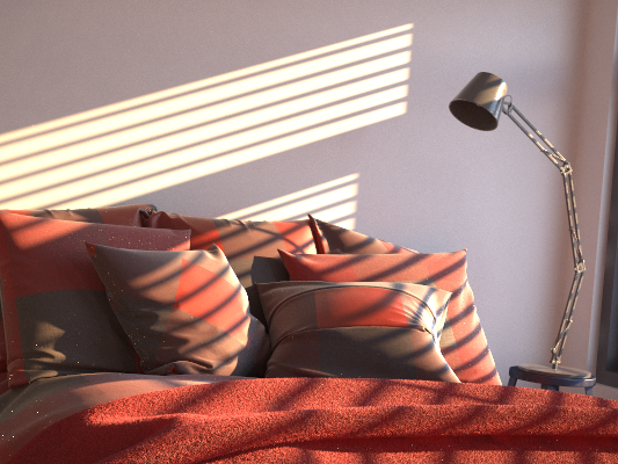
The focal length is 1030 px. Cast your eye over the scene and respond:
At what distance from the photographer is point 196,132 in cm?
396

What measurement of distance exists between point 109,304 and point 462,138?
76.3 inches

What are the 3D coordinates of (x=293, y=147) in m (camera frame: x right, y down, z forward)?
(-0.06, -0.34, 4.13)

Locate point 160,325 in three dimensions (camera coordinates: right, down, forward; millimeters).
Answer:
(-441, 278, 3027)

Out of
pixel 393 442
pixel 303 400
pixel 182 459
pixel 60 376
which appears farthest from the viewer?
pixel 60 376

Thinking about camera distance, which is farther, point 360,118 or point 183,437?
point 360,118

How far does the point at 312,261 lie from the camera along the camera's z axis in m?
3.65

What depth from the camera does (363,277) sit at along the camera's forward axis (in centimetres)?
362

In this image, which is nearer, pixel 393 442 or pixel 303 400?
pixel 393 442

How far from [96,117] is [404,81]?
4.31 ft

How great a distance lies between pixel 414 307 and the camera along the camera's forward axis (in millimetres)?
3304

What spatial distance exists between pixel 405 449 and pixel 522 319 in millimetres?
2590

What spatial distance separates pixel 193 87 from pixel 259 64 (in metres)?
0.29

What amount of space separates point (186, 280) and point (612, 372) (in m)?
2.15

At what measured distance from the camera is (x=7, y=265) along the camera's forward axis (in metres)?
3.09

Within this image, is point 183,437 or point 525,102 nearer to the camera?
point 183,437

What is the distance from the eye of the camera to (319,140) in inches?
165

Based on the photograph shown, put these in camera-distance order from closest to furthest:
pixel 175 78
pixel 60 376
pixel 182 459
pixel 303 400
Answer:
pixel 182 459 → pixel 303 400 → pixel 60 376 → pixel 175 78

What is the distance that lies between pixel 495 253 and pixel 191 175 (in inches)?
56.2

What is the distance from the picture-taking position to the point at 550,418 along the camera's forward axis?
2.22 meters

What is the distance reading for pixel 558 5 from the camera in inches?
182

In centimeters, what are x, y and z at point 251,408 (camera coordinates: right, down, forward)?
(-13, 39, 226)

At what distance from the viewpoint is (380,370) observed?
308 cm
